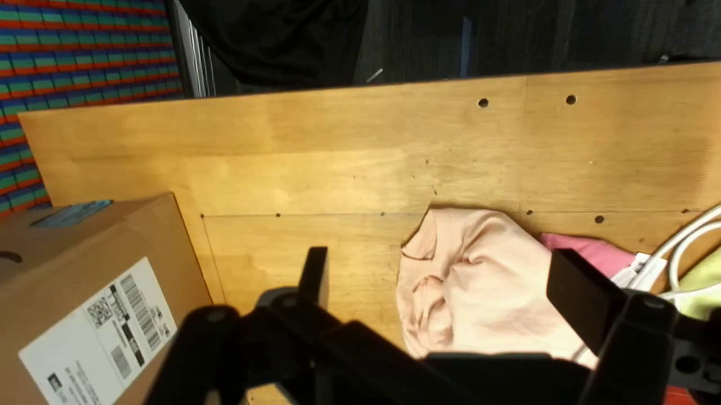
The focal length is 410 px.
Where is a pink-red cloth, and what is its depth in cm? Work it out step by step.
Location: (609, 257)
Edge pixels: (548, 232), (624, 267)
Size in the image = √((624 − 548)² + (267 − 232)²) = 84 px
Actual size ≈ 8.4 cm
Depth = focal length × actual size ÷ size in the image = 410 × 8.4 ÷ 84 = 41.0 cm
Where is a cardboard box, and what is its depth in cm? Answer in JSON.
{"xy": [71, 246], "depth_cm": 38.3}
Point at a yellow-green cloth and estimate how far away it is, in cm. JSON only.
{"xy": [697, 305], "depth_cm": 42.0}
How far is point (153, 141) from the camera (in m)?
0.500
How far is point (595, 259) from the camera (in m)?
0.431
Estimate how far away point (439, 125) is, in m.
0.427
